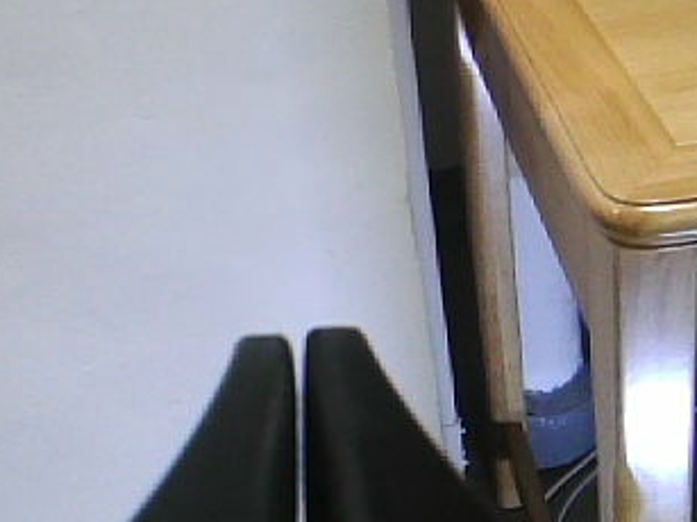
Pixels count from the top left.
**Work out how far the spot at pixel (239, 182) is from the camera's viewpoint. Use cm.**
79.8

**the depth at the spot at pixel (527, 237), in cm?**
114.7

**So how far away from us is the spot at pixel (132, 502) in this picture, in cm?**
97.4

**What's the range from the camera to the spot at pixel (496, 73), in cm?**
68.7

